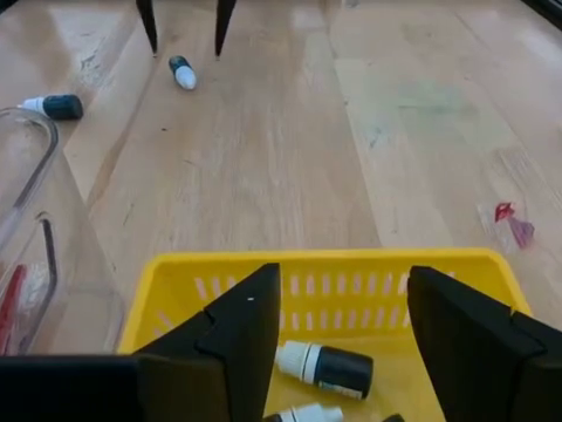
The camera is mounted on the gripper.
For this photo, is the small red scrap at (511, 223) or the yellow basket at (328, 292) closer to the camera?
The yellow basket
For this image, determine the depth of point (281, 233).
24.5 cm
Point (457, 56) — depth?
41.6 cm
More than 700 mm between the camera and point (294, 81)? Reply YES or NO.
NO
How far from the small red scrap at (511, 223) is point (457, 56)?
25.6 cm
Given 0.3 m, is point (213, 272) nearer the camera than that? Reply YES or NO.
YES
